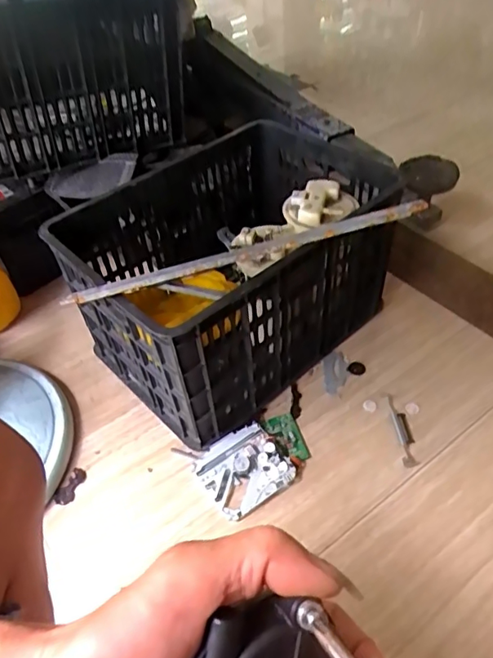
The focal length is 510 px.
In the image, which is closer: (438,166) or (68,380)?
(68,380)

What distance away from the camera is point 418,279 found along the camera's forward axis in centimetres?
101.9

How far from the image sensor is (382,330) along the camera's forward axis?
93.4cm

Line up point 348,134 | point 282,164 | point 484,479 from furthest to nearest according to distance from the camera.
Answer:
point 348,134 → point 282,164 → point 484,479

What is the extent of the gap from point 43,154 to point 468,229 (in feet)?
2.86

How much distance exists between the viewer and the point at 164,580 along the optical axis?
0.18m

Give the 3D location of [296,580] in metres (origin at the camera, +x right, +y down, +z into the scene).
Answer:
(0.018, 0.089, 0.181)

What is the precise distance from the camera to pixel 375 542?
0.68 m

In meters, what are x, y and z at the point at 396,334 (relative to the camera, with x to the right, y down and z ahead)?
(0.270, 0.010, 0.925)

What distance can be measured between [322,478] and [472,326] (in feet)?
1.37

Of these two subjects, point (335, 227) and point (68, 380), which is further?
point (68, 380)

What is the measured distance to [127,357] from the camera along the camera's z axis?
79.2cm

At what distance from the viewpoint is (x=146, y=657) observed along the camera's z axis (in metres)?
0.17

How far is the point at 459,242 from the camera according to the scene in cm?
110.2

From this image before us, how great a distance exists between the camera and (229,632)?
0.18 meters

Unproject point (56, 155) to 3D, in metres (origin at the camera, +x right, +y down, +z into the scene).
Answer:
(-0.301, -0.275, 0.815)

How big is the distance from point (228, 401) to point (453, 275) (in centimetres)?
53.2

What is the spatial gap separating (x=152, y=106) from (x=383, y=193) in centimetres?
45.3

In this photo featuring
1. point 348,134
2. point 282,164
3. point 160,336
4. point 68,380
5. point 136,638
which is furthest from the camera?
point 348,134

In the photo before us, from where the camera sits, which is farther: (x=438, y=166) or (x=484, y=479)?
(x=438, y=166)

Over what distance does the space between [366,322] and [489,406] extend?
0.25 m

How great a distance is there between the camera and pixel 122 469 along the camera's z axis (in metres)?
0.78

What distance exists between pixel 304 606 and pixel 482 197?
123.6 cm
